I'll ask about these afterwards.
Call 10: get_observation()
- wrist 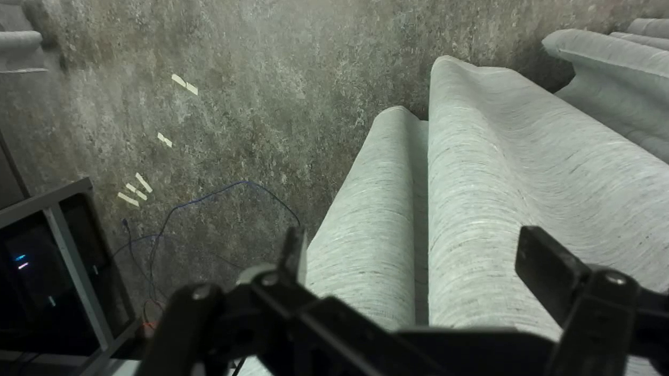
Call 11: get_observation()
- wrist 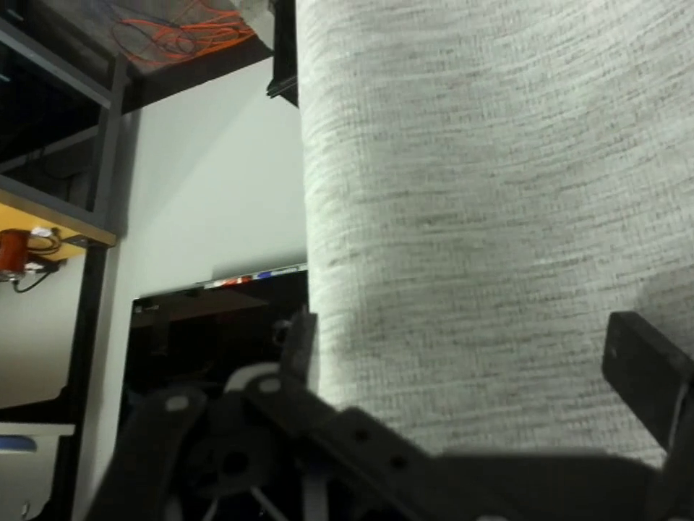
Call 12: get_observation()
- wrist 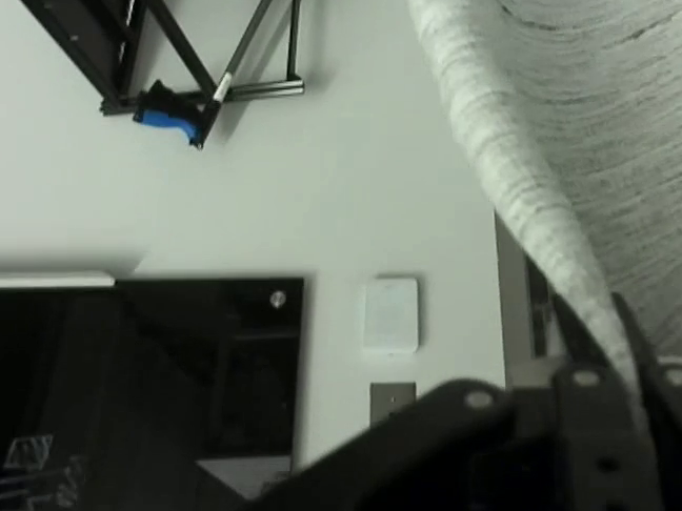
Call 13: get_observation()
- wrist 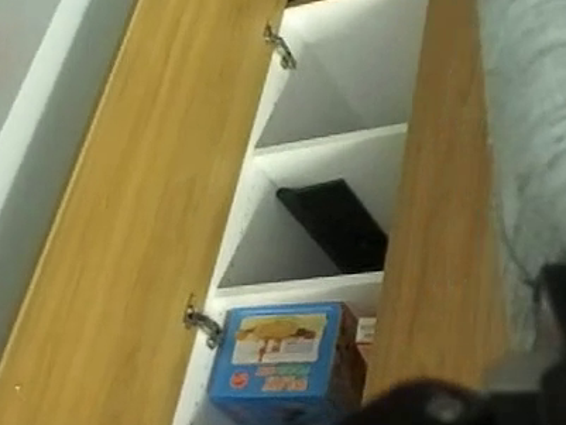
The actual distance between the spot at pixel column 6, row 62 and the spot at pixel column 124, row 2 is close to 0.19 metres.
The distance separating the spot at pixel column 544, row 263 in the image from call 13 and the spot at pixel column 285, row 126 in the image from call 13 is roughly 1.49 metres.
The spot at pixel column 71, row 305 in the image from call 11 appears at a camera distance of 2.05 metres.
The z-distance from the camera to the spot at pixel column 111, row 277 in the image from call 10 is 2.25 metres.
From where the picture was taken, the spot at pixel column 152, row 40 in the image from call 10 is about 1.68 metres away.
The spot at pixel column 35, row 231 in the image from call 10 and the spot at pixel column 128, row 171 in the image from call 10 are 0.52 metres apart.
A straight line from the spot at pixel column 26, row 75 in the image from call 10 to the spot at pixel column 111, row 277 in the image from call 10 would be 1.14 metres long.
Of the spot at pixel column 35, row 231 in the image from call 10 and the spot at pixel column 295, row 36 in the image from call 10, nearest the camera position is the spot at pixel column 295, row 36 in the image from call 10.
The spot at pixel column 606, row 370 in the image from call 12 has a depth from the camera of 0.13 metres.
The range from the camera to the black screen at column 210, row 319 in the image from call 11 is 1.80 metres.
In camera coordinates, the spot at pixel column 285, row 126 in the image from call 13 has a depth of 1.64 metres.
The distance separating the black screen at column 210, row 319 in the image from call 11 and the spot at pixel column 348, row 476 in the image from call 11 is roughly 1.78 metres.
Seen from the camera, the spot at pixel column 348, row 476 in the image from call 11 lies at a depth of 0.09 metres.
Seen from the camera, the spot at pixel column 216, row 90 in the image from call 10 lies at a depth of 1.69 metres.
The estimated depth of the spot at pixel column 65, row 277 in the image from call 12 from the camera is 1.45 metres.
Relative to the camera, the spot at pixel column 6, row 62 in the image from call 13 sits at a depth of 1.29 metres.
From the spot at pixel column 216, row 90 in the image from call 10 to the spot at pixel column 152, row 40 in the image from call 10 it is 0.35 metres.
